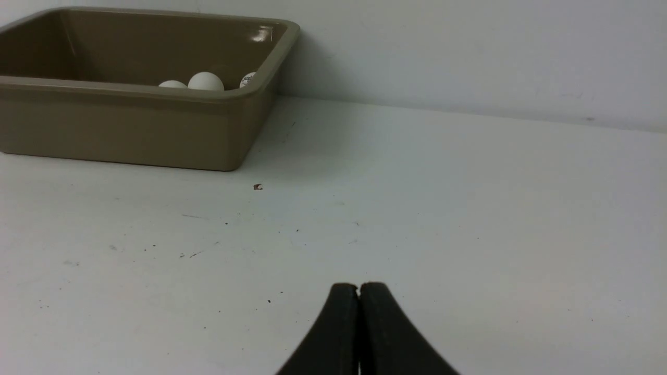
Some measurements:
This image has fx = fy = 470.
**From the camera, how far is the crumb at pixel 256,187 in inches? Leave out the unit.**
17.0

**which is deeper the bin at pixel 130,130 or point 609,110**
point 609,110

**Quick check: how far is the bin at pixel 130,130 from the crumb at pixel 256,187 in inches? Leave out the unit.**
4.7

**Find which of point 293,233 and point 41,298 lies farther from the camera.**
point 293,233

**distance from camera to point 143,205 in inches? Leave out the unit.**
16.0

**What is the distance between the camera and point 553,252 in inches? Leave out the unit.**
14.6

